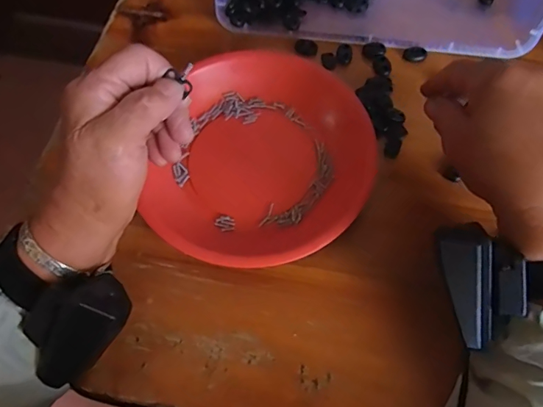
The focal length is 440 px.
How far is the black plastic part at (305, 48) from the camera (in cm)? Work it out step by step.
Edges: (294, 48), (317, 48)
Actual span ≈ 2.3 cm
Apparent span = 317 - 294 = 23 px
Distance = focal length * actual span / apparent span = 440 * 2.3 / 23 = 44.0 cm
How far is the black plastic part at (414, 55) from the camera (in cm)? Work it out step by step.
Edges: (402, 54), (427, 54)
Actual span ≈ 2.4 cm
Apparent span = 427 - 402 = 25 px
Distance = focal length * actual span / apparent span = 440 * 2.4 / 25 = 42.2 cm
